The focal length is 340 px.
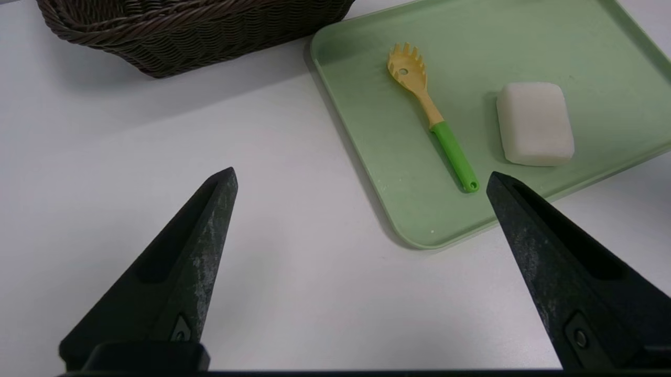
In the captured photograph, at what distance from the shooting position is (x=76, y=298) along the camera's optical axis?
0.912ft

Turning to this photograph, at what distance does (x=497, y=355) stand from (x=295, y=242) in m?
0.195

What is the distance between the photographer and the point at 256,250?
29.8 centimetres

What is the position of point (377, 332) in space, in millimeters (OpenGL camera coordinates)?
(35, -118, -280)

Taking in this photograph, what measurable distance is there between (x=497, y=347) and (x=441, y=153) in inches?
7.10

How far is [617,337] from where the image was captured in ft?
0.216

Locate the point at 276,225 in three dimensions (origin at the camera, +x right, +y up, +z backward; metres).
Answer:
(-0.053, -0.032, -0.307)

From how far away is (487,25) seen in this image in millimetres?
396

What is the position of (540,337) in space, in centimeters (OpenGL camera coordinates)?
(17.5, -12.5, -28.5)

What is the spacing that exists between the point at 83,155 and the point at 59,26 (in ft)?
0.393

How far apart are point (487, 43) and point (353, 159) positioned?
218 mm

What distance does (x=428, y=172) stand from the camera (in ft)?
1.081

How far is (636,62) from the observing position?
1.274 feet

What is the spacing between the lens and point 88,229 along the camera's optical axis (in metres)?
0.298

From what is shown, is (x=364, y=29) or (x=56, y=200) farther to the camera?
(x=364, y=29)

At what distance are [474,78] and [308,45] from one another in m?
0.188

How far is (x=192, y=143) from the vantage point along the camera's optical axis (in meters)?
0.330

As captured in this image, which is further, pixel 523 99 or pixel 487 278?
pixel 523 99

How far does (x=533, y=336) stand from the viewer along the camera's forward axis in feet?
0.935

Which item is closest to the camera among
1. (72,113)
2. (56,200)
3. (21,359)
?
(21,359)

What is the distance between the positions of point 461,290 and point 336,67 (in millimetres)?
256

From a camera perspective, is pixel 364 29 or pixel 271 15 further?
pixel 364 29

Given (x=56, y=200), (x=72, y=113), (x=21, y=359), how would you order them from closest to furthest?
(x=21, y=359)
(x=56, y=200)
(x=72, y=113)
